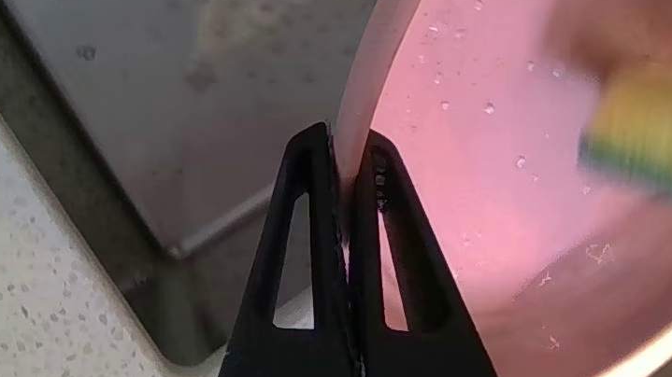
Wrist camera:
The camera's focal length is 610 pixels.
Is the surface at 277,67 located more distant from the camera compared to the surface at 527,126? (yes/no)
Yes

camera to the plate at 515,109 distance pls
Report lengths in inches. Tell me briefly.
About 6.6 in.

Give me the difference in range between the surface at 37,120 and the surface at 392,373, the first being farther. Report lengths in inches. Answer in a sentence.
It's 13.5 in farther away.

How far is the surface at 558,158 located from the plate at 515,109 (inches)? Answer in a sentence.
It comes to 1.1 in.

